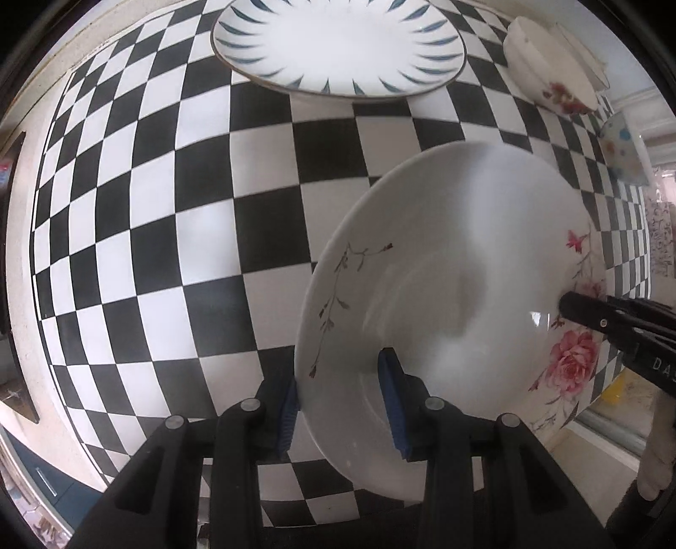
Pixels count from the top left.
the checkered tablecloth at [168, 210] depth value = 0.14 meters
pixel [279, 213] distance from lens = 0.15 meters
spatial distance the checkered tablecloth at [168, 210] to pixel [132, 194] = 0.04 meters
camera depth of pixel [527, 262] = 0.15 meters
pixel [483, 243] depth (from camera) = 0.15 meters
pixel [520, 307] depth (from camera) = 0.16 meters
